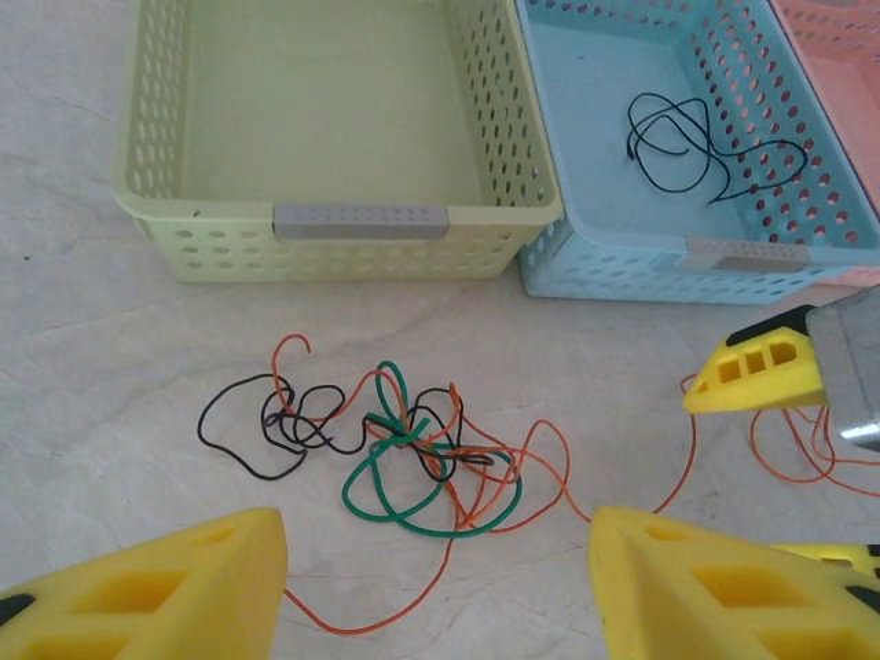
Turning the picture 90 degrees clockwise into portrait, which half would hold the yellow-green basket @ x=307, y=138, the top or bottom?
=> top
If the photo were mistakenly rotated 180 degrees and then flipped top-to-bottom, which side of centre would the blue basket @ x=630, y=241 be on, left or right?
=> left
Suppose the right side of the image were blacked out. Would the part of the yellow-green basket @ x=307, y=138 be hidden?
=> no
